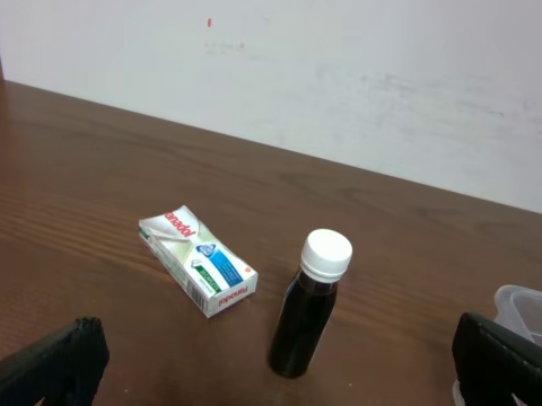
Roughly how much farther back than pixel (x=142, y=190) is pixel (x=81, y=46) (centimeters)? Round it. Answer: Roughly 15cm farther from the camera.
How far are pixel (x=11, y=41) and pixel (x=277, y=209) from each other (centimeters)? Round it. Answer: 54cm or so.
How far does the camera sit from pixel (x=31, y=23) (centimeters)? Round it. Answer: I'd estimate 58cm.
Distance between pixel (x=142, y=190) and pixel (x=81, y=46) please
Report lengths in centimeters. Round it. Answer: They're about 32cm apart.
